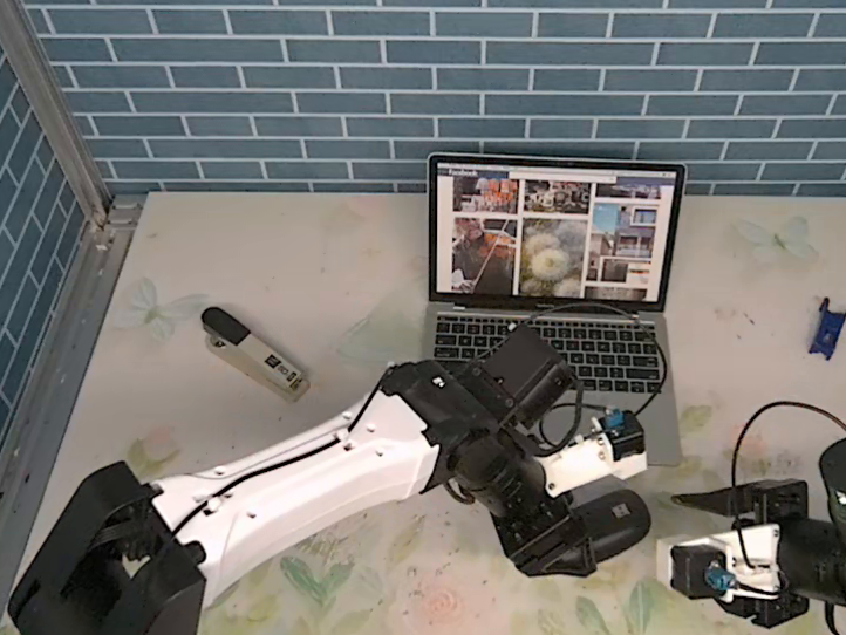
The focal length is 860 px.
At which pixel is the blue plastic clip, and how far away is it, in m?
(831, 321), 1.083 m
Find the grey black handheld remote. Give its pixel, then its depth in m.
(225, 334), 1.026 m
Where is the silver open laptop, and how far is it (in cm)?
(589, 243), 104.8 cm
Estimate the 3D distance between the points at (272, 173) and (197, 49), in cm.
22.0
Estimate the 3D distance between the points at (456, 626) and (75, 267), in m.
0.743
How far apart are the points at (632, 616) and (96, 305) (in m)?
0.776
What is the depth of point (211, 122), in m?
1.158
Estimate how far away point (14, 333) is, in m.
1.066
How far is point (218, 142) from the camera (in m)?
1.189
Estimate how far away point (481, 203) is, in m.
1.028
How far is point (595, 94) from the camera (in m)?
1.130
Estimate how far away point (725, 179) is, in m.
1.246
